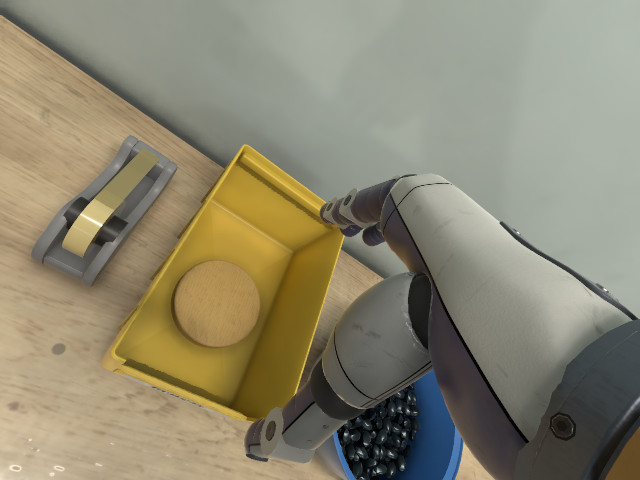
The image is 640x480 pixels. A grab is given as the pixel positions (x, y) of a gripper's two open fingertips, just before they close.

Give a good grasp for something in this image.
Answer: [[74, 180], [149, 223]]

